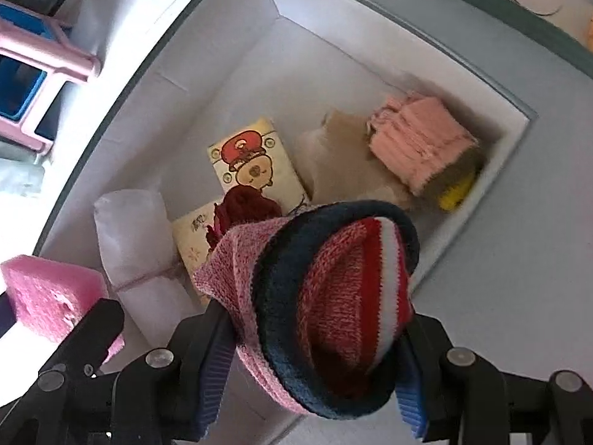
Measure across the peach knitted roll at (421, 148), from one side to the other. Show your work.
Actual span ≈ 5.5 cm
Opposite edges: (393, 175), (454, 117)
Span in the image = sqrt((454 - 393)^2 + (175 - 117)^2) = 84 px
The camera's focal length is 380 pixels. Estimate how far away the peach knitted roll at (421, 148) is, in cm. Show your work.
Distance = focal length * actual span / span in the image = 380 * 5.5 / 84 = 24.9 cm
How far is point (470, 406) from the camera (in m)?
0.06
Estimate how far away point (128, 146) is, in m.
0.26
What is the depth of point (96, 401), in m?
0.07
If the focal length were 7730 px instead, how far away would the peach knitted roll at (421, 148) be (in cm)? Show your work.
Distance = focal length * actual span / span in the image = 7730 * 5.5 / 84 = 506.1 cm
